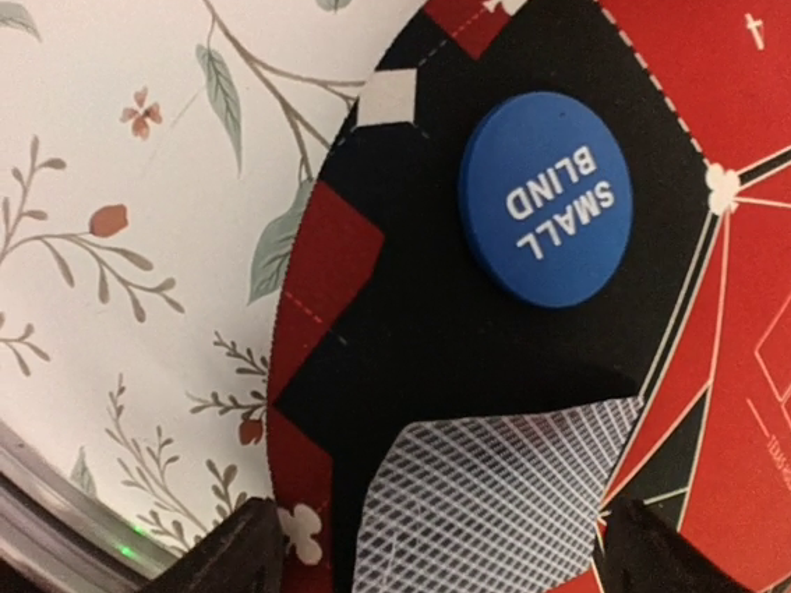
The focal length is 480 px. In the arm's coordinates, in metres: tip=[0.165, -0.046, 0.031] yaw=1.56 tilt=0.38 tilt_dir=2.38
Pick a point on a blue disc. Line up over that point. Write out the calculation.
Blue disc: pixel (544, 186)
Spot straight below the gripper: (428, 491)
Error right in the image ≈ 0.028 m
Error up in the image ≈ 0.071 m
Image right, in the arm's axes = (cos(yaw), sin(yaw)) = (cos(1.56), sin(1.56)) = (0.011, 1.000)
Image up, in the arm's axes = (-sin(yaw), cos(yaw)) = (-1.000, 0.011)
Move = error right * image right + error up * image up = 0.028 * (0.011, 1.000) + 0.071 * (-1.000, 0.011) = (-0.071, 0.029) m
Target = tip + move = (0.165, -0.046) + (-0.071, 0.029) = (0.094, -0.017) m
Length of the move = sqrt((-0.071)^2 + 0.029^2) = 0.077 m
Lined up before the move (within 0.02 m)? 0.077 >= 0.02, so no
